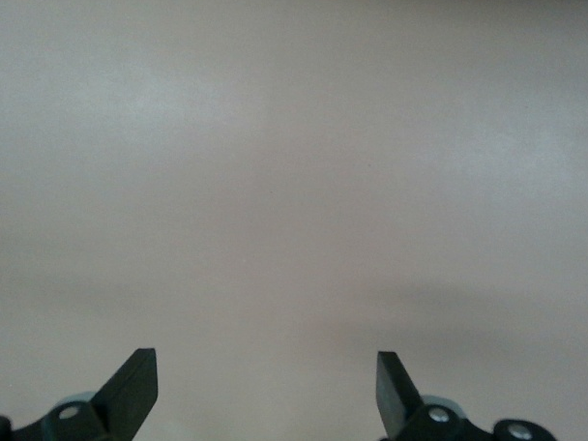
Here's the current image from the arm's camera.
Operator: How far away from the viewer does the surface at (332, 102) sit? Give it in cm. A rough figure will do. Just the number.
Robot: 55
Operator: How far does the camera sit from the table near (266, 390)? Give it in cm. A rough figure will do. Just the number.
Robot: 61
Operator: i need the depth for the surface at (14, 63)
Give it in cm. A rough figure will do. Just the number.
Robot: 55
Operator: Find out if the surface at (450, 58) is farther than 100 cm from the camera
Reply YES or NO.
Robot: NO
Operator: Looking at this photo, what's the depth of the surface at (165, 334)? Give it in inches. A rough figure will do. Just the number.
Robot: 24
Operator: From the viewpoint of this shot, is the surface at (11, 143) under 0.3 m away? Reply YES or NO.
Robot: NO
